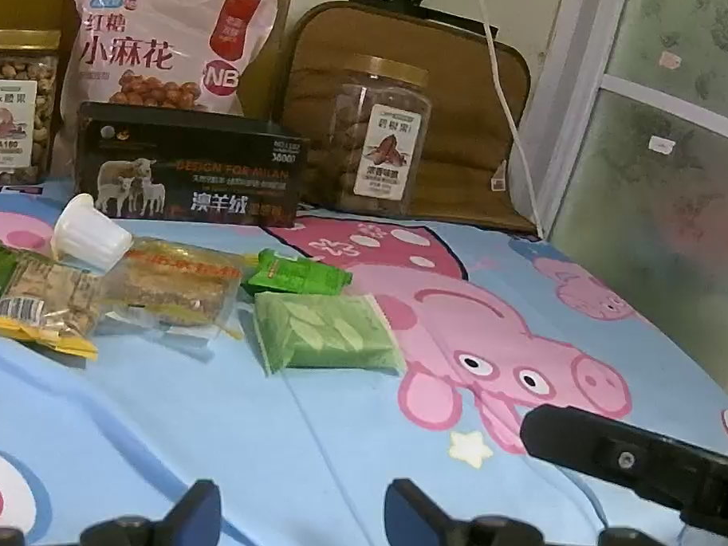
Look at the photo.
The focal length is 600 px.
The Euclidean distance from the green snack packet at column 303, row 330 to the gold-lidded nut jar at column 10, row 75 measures 39.5 cm.
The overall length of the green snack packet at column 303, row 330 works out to 8.1 cm.
